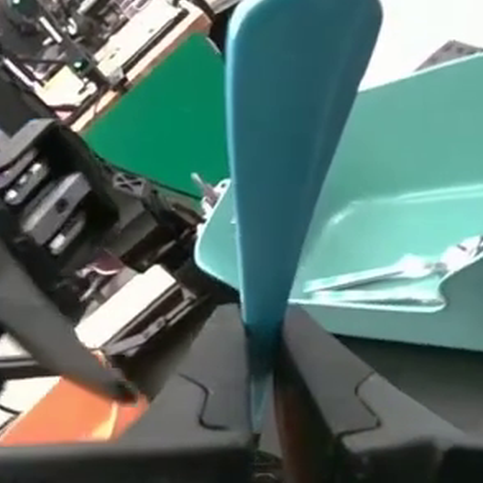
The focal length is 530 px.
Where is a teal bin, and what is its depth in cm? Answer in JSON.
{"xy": [459, 168], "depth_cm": 44.7}
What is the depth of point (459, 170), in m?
0.448
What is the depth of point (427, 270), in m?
0.431
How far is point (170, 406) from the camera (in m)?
0.064
